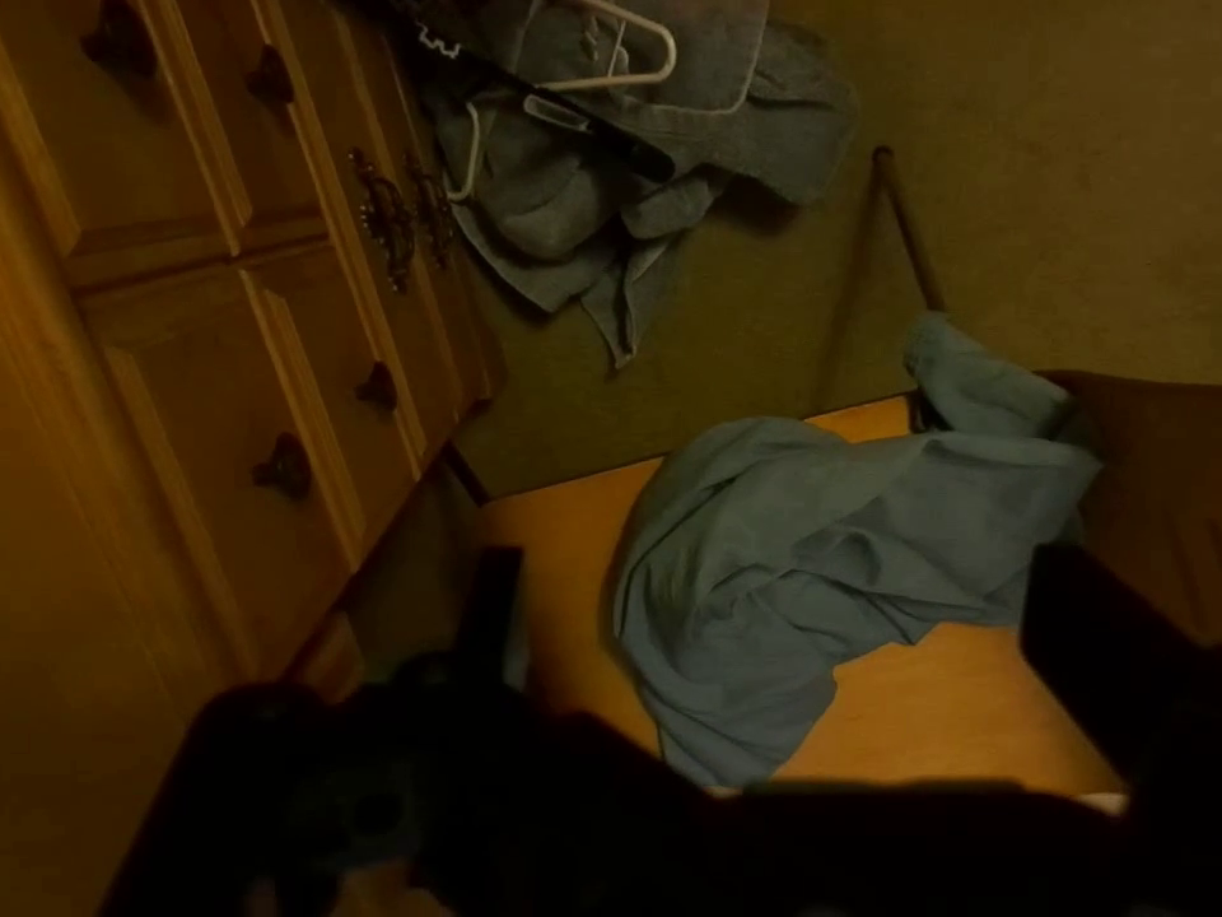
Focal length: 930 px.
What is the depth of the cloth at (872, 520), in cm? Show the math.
True size ~ 34.5 cm
Endpoints: (632, 669), (1068, 399)
Size in the image = sqrt((1068 - 632)**2 + (669 - 399)**2) = 513 px
Depth = focal length * true size / size in the image = 930 * 34.5 / 513 = 62.5 cm
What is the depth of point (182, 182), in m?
0.409
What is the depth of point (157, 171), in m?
0.391
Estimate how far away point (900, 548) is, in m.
0.636
